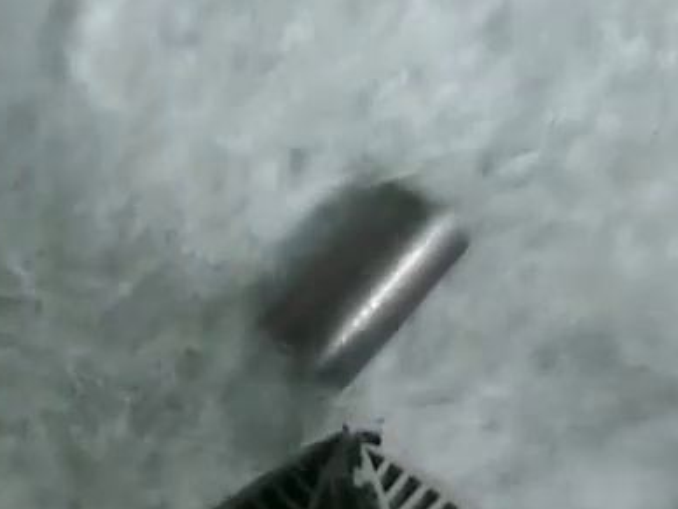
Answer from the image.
Not the length, the width: how wide is the dark metal sleeve at (x=366, y=270) in cm? Just the number.
3.5

